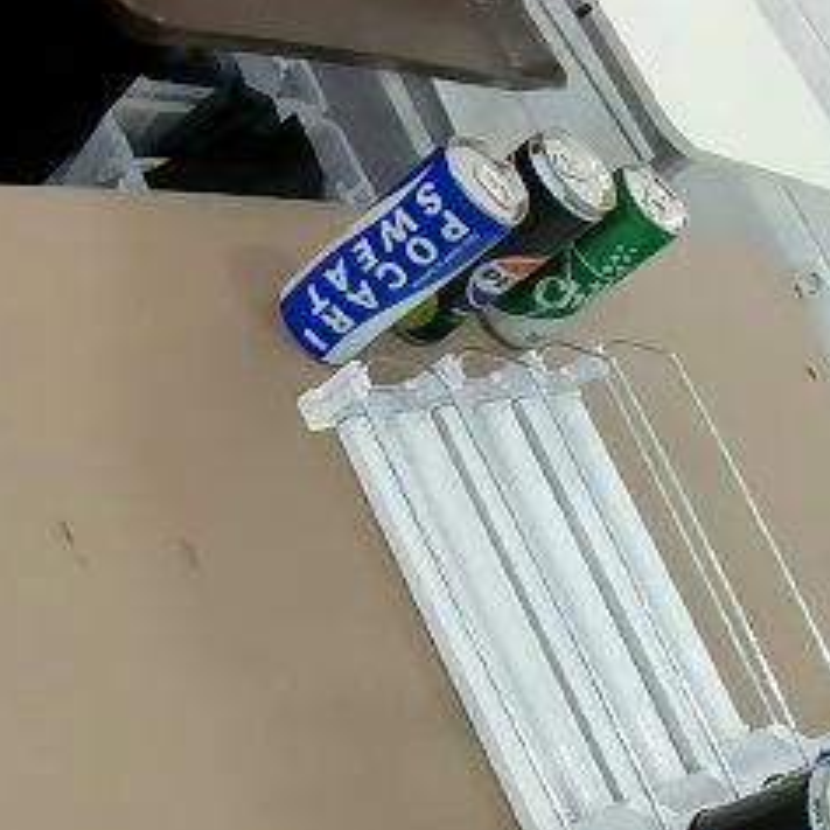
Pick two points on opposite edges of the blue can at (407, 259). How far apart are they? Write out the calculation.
Actual size ≈ 4.6 cm
Opposite edges: (368, 214), (433, 288)
Apparent size = √((433 - 368)² + (288 - 214)²) = 98 px
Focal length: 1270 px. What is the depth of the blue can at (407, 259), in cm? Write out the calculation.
Depth = focal length × actual size / apparent size = 1270 × 4.6 / 98 = 59.6 cm
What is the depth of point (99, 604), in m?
0.47
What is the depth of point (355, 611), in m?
0.57
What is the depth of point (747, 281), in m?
1.09
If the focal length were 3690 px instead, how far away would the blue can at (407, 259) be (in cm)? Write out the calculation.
Depth = focal length × actual size / apparent size = 3690 × 4.6 / 98 = 173.2 cm
